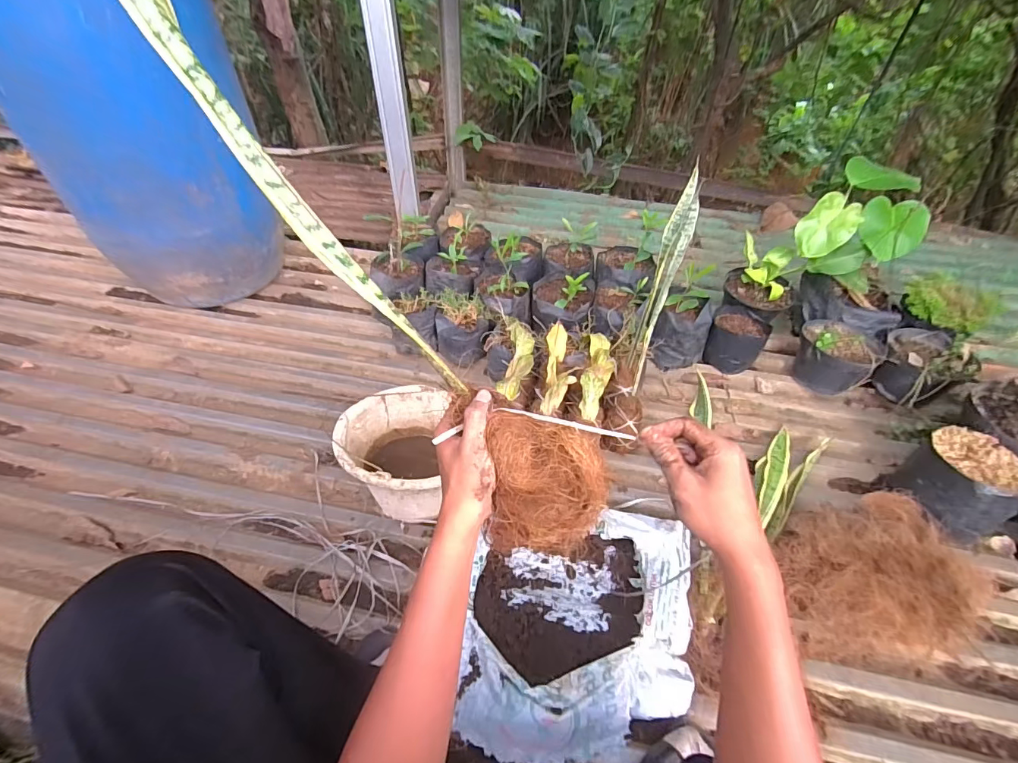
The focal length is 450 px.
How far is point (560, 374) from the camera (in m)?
0.905
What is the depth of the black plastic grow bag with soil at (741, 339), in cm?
112.6
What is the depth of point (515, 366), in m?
0.929
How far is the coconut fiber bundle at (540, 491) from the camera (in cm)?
40.8
